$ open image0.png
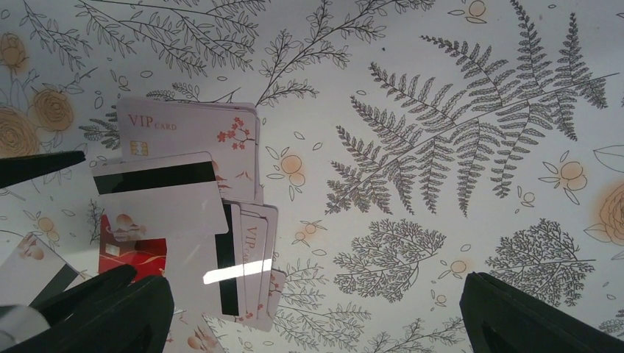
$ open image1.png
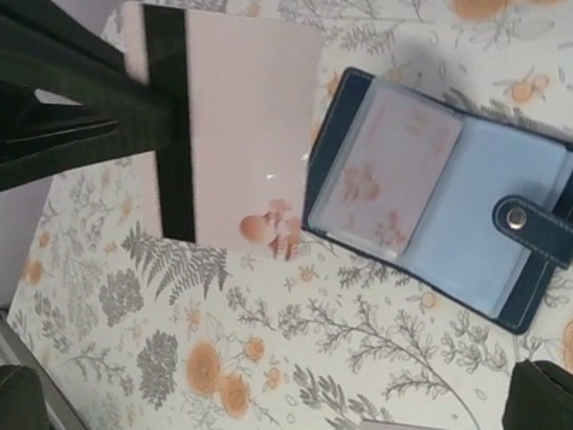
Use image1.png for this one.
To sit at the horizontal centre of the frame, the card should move left.
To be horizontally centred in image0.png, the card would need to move right.
